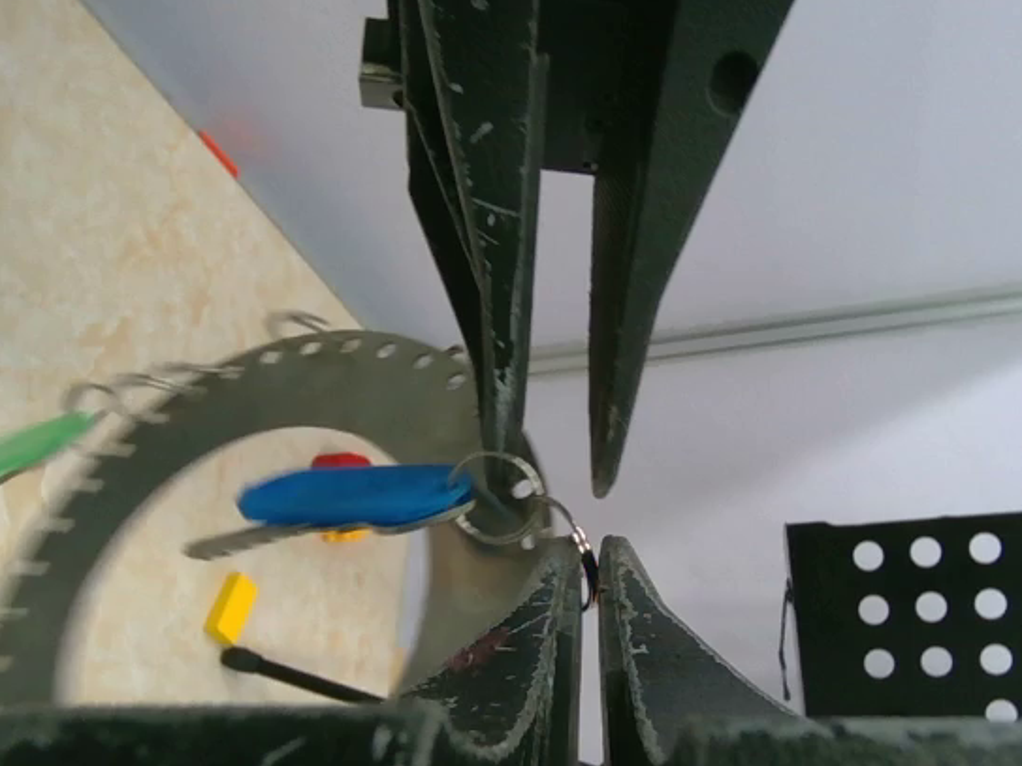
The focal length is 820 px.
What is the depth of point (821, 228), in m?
0.821
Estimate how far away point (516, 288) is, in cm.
13.7
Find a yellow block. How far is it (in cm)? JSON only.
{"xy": [239, 591], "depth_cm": 62.6}
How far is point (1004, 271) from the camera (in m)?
0.878
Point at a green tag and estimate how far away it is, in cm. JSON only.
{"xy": [34, 445], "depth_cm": 48.0}
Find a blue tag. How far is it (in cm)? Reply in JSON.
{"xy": [383, 494], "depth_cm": 15.1}
